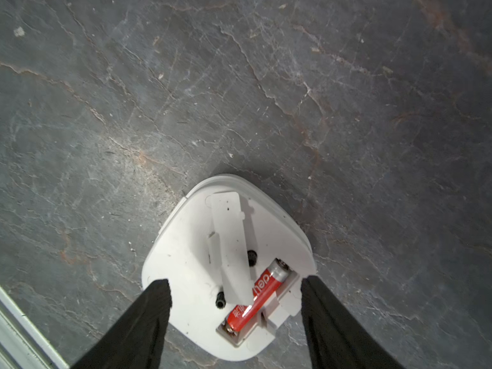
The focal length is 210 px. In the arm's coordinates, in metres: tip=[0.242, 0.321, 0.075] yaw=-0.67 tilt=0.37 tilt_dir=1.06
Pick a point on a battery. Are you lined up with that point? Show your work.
Battery: pixel (276, 273)
Going straight down, the gripper lands at: (238, 270)
Gap right in the image ≈ 0.022 m
Gap up in the image ≈ -0.005 m
Image right, in the arm's axes = (cos(yaw), sin(yaw)) = (cos(-0.67), sin(-0.67)) = (0.784, -0.621)
Image up, in the arm's axes = (-sin(yaw), cos(yaw)) = (0.621, 0.784)
Move = gap right × image right + gap up × image up = 0.022 × (0.784, -0.621) + (-0.005) × (0.621, 0.784) = (0.014, -0.018) m
New position = tip + move = (0.242, 0.321) + (0.014, -0.018) = (0.256, 0.303) m
Length of the move = √(0.014² + (-0.018)²) = 0.023 m
Lined up (within 0.02 m)? 0.023 ≥ 0.02, so no
